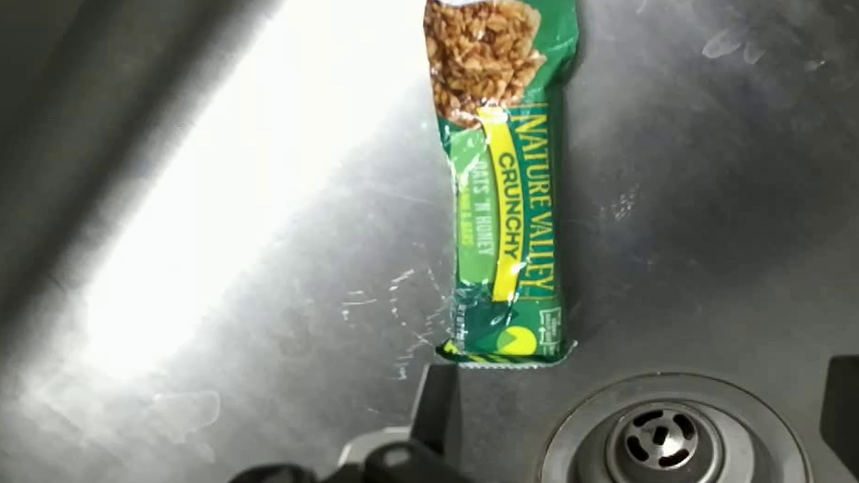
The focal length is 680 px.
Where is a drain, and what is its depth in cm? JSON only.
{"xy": [675, 458], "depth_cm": 31.6}
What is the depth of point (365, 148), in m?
0.25
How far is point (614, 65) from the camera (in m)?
0.24
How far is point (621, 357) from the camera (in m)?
0.28
